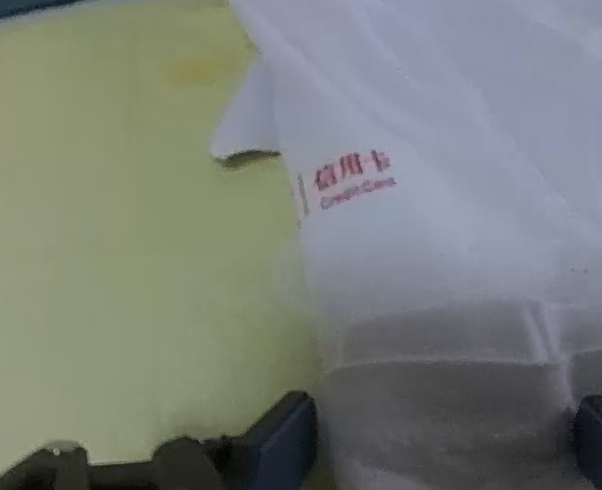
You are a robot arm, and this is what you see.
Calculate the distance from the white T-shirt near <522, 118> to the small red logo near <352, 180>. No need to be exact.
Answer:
They're about 7 cm apart.
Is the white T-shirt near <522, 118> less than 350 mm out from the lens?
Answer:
yes
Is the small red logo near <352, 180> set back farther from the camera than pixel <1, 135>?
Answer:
no
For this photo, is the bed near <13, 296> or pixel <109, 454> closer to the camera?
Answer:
Going with pixel <109, 454>.
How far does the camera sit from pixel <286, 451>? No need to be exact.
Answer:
It's roughly 13 cm from the lens.
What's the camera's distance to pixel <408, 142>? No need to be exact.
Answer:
Approximately 21 cm.
